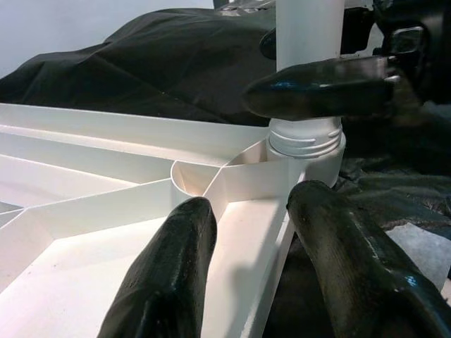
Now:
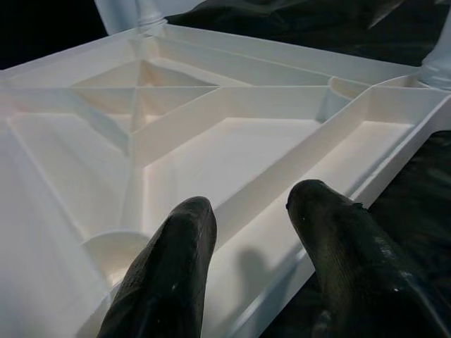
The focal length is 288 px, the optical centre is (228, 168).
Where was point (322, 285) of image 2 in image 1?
on the gripper
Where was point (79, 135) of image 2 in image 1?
out of view
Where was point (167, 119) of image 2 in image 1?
out of view
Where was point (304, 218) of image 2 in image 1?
on the gripper
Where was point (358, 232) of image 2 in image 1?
on the gripper
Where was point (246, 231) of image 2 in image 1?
out of view
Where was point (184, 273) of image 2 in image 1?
on the gripper
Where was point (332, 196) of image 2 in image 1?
on the gripper
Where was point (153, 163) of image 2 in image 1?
out of view
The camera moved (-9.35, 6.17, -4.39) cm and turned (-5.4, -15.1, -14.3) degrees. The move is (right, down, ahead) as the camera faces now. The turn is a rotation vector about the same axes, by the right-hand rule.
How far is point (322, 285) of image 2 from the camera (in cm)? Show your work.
Match in image 1: it moves with the camera, so can't triangulate
Depth ≈ 7.7 cm
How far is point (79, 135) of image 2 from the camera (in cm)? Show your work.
Match in image 1: out of view, so can't triangulate
Depth ≈ 26.7 cm
